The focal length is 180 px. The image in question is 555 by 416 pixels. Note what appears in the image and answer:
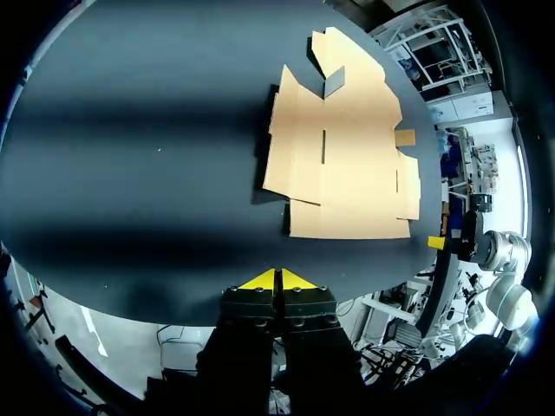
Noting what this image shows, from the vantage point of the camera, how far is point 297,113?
0.607 ft

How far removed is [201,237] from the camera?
142 mm

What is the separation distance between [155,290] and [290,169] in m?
0.172

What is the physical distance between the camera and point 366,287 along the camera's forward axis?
0.813 ft

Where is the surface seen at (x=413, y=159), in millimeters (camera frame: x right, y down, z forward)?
(290, -94, 311)

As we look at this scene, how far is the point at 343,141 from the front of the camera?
22.0cm

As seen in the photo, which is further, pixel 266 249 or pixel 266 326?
pixel 266 249

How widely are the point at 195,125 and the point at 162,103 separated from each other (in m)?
0.042

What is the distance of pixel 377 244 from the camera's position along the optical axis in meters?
0.258

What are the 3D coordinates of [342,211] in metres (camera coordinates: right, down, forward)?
(0.077, 0.010, 0.213)

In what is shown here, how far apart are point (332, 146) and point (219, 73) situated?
0.155 m

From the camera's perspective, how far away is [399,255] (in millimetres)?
302

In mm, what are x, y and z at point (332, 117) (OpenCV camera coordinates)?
(69, -111, 212)

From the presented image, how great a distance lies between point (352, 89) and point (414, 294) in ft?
7.151

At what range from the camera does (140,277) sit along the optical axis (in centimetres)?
11.4

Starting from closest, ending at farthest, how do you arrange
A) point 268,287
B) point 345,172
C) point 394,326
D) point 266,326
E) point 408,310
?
point 266,326, point 268,287, point 345,172, point 394,326, point 408,310

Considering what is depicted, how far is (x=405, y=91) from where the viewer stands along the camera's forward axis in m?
0.384

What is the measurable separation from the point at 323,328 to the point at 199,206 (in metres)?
0.126

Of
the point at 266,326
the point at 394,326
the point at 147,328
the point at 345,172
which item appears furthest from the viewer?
the point at 394,326

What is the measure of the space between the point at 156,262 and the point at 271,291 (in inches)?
4.23

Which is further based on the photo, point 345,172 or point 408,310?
point 408,310

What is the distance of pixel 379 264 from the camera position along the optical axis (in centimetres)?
26.2
